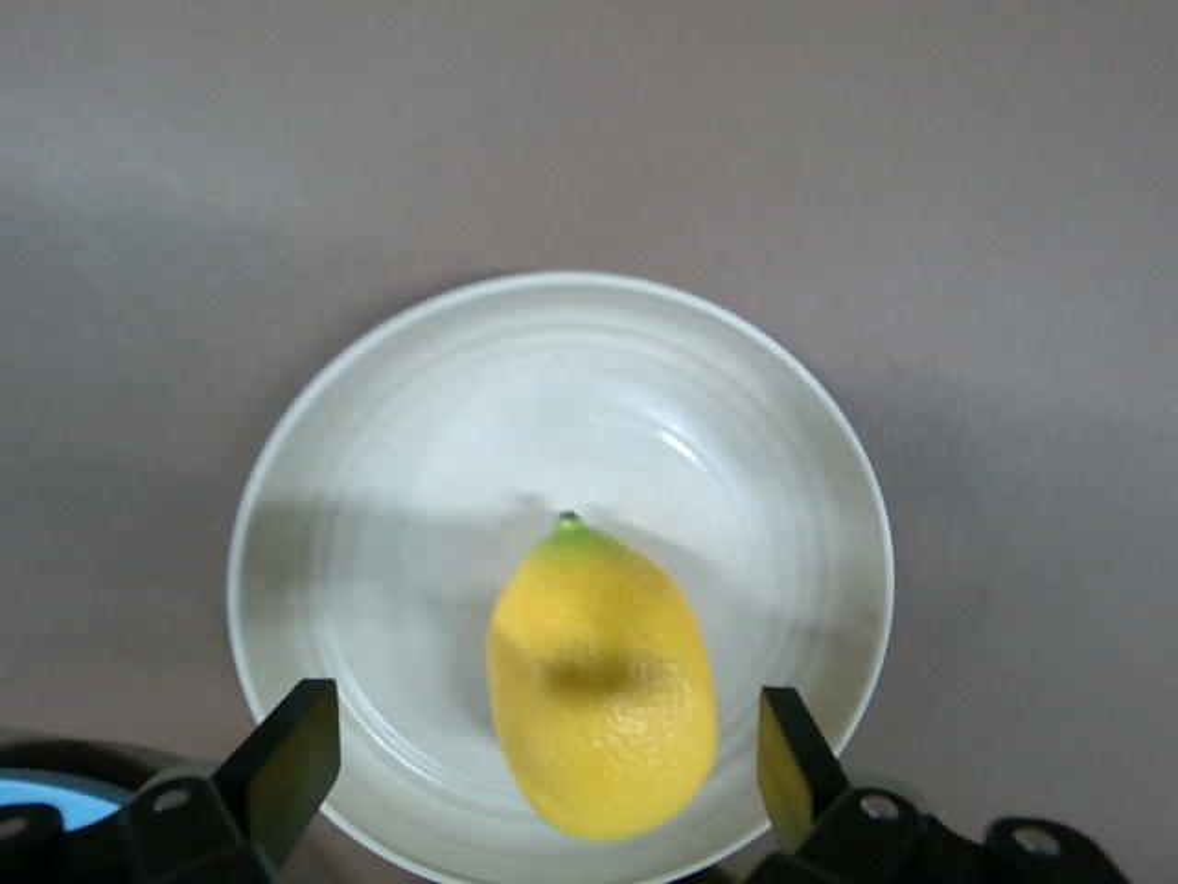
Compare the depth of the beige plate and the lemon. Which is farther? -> The beige plate
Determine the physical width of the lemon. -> 0.061 m
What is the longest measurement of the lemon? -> 0.090 m
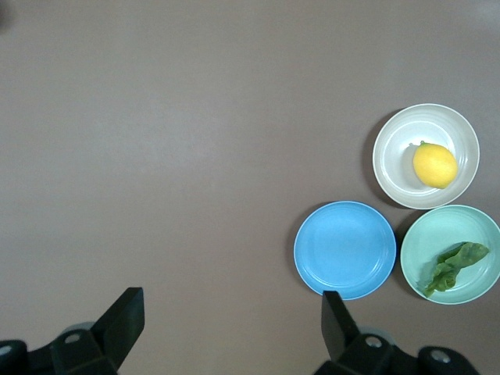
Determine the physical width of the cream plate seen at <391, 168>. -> 0.195 m
